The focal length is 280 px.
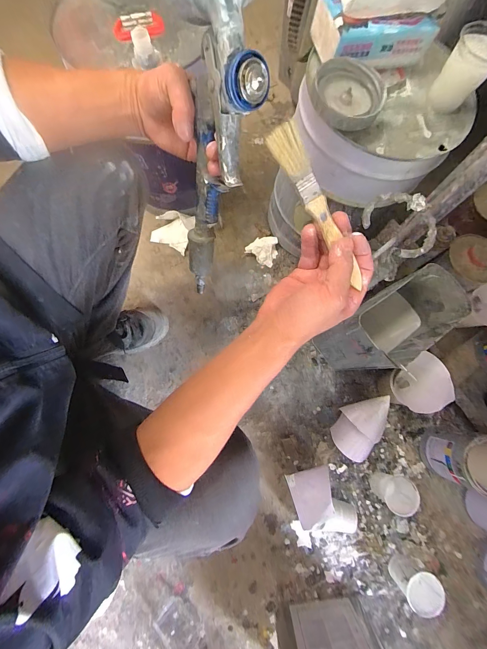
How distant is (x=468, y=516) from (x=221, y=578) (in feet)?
1.755

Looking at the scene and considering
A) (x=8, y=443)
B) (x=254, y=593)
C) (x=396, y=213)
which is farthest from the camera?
(x=254, y=593)

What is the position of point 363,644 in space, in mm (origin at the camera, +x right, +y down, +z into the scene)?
(199, 534, 470)

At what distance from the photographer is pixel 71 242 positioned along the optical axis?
13.91 inches

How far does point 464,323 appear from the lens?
61.5 cm

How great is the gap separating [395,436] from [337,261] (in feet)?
1.858

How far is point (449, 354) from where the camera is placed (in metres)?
0.617

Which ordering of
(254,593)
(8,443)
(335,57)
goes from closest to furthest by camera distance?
(8,443) → (335,57) → (254,593)

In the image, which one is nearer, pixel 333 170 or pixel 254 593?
pixel 333 170

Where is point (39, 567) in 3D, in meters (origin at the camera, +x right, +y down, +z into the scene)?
(-0.129, 0.153, 0.178)

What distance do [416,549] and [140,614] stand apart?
1.894 ft

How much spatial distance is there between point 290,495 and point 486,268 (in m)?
0.577

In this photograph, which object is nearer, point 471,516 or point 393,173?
point 393,173

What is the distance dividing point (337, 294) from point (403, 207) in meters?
0.364

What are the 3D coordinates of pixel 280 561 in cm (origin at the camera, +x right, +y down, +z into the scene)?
(7.6, 49.1, 58.4)

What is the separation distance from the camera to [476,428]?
604 millimetres

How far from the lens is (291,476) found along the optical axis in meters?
0.603

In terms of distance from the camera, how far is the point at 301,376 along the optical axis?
2.128 ft

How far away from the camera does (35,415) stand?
0.764 feet

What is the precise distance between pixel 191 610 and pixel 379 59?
102.9 centimetres

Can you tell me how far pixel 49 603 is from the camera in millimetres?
170

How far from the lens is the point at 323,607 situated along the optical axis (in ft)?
1.751
